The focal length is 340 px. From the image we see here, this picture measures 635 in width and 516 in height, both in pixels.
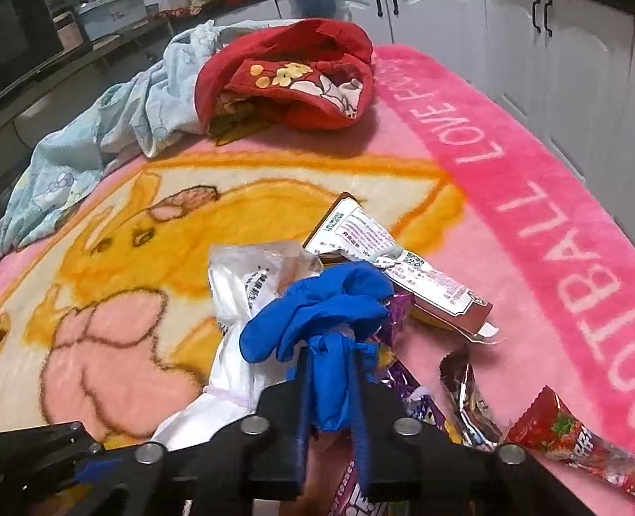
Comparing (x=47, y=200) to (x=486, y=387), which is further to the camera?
(x=47, y=200)

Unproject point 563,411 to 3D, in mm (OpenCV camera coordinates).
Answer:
(107, 65, 108)

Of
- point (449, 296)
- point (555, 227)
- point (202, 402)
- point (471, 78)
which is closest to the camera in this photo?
point (202, 402)

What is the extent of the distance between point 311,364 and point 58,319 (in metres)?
0.29

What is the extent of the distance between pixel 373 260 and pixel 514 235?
4.24 inches

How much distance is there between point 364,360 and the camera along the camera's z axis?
0.11m

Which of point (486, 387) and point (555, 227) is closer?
point (486, 387)

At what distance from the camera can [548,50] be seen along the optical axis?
2.346 ft

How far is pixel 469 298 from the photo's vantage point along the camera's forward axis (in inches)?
6.28

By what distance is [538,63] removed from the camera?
803mm

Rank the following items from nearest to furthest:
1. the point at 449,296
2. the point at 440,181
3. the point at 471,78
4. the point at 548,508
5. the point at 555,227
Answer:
the point at 548,508 < the point at 449,296 < the point at 555,227 < the point at 440,181 < the point at 471,78

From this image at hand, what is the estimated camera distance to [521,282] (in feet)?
0.59

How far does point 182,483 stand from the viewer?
60mm

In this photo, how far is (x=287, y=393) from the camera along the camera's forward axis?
0.300 ft

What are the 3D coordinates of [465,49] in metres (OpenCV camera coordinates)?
(0.600, -0.874, 1.126)

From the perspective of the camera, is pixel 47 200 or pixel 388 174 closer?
pixel 388 174

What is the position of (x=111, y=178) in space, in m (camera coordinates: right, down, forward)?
(-0.311, -0.123, 0.438)

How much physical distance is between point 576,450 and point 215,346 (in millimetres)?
205

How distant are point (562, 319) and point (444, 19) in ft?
4.51

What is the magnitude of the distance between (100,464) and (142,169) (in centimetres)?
39.9

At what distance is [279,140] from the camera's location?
359mm

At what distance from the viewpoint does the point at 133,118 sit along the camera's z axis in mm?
397

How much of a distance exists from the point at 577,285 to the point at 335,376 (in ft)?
0.56
